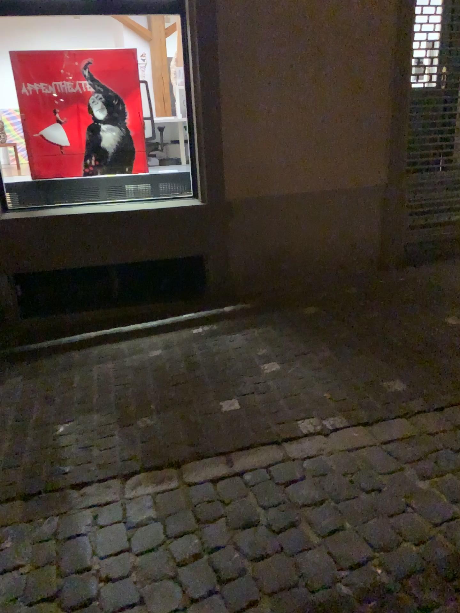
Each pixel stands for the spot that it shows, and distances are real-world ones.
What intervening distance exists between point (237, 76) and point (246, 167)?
642mm

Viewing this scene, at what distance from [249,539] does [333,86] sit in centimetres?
326

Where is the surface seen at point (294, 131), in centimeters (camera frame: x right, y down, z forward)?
(50, -128, 387)

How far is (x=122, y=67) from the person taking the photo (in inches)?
150

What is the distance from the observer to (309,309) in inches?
150

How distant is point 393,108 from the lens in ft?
13.1

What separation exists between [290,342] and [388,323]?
699 millimetres

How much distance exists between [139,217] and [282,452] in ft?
7.13

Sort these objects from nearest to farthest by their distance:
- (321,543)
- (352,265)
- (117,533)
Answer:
1. (321,543)
2. (117,533)
3. (352,265)

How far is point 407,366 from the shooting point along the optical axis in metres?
2.92

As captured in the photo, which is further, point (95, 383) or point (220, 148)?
point (220, 148)

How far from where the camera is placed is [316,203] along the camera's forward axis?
4086mm

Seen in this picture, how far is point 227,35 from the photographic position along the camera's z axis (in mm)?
3562

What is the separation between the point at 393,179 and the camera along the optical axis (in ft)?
13.8

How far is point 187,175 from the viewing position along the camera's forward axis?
412 cm

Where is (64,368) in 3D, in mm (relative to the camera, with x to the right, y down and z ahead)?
(-1070, 450, 3309)

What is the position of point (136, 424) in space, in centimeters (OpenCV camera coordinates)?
(-48, 64, 263)

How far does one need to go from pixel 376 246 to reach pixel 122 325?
2210 millimetres

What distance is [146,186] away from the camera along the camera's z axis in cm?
410

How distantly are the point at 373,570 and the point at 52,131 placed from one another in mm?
3568

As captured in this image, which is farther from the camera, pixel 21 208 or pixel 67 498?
pixel 21 208

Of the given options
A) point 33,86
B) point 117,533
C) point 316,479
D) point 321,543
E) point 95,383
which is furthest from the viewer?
point 33,86

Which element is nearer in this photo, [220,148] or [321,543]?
[321,543]
